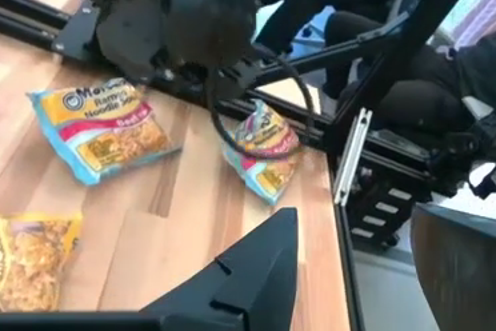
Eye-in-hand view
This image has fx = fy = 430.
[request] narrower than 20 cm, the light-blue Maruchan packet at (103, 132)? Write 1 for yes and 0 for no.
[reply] 1
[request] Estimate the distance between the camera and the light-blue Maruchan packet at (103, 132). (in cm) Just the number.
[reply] 46.6
